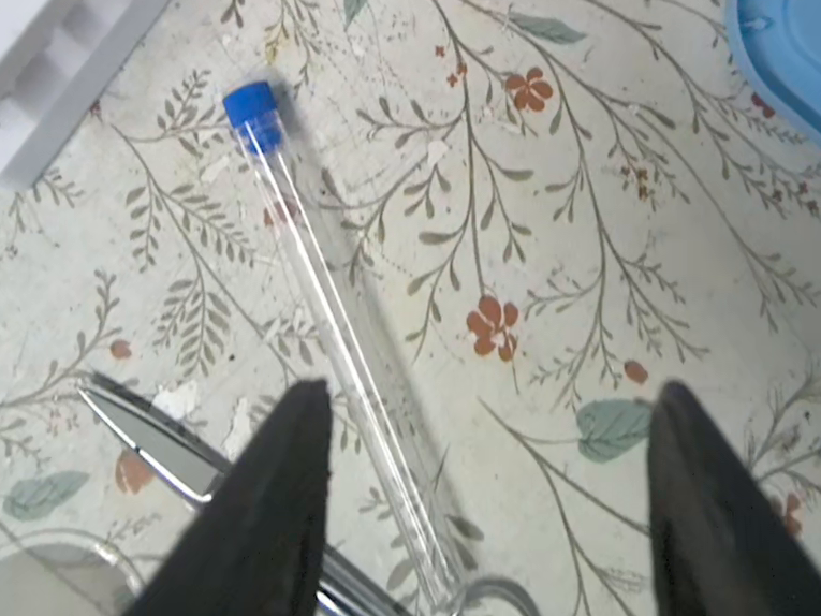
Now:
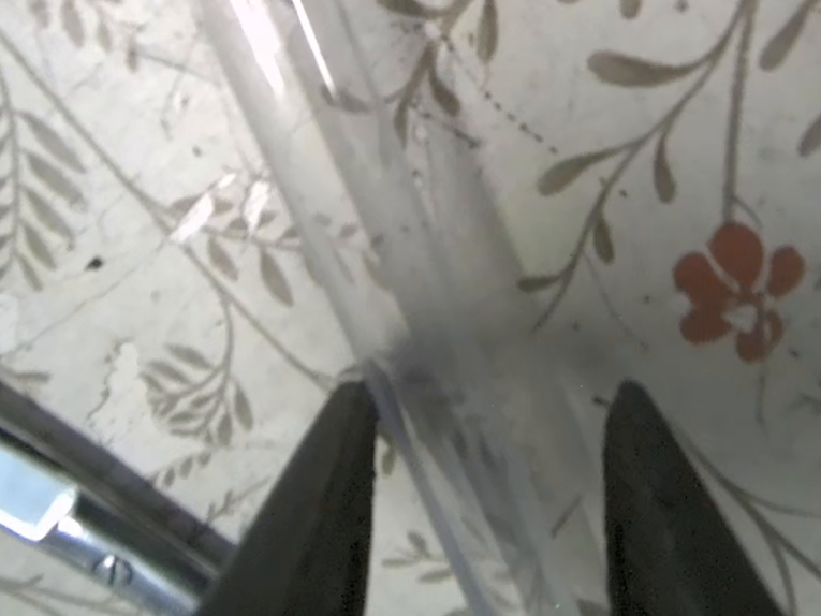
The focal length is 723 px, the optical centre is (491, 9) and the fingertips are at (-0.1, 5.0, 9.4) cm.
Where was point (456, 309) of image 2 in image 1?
[381, 357]
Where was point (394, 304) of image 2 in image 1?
[356, 359]
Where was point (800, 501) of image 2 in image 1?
[546, 435]
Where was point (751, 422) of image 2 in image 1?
[514, 393]
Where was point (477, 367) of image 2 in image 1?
[391, 384]
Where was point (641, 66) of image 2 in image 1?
[438, 235]
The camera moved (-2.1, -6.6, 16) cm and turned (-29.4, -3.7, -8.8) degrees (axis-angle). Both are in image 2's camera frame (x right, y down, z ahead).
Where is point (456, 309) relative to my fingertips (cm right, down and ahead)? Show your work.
In image 1: (381, 357)
Lens distortion: small, but non-square pixels can throw off triangulation
Depth by eye ~ 9.6 cm
Right of the camera ~ -0.5 cm
Down from the camera ~ 3.7 cm
Offset = (right, down, depth) - fingertips = (-0.5, 3.7, 9.6) - (-0.1, 5.0, 9.4) = (-0.4, -1.3, 0.2) cm
Between the fingers? maybe
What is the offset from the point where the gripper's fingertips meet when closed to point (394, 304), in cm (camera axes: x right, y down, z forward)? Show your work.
In image 1: (356, 359)
Lens distortion: small, but non-square pixels can throw off triangulation
Depth by eye ~ 9.6 cm
Right of the camera ~ -1.3 cm
Down from the camera ~ 3.6 cm
Offset = (right, down, depth) - fingertips = (-1.3, 3.6, 9.6) - (-0.1, 5.0, 9.4) = (-1.2, -1.4, 0.2) cm
Between the fingers? maybe
